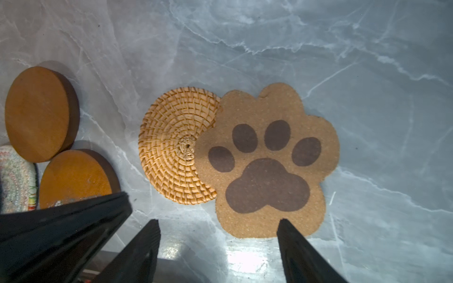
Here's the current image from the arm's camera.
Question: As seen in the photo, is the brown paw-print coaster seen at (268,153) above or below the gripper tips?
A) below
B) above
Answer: B)

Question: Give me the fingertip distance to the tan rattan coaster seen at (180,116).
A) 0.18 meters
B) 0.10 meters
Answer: B)

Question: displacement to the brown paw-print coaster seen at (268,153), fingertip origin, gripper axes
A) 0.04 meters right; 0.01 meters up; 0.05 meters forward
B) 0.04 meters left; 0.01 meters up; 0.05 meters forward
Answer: A)

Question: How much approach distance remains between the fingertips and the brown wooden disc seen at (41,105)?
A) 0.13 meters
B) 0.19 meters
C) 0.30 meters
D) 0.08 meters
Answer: A)

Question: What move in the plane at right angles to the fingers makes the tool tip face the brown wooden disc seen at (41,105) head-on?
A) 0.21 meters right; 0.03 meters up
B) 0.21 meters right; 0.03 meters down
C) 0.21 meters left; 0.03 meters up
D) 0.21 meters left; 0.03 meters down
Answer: C)

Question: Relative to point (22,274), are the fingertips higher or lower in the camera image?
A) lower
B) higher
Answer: B)

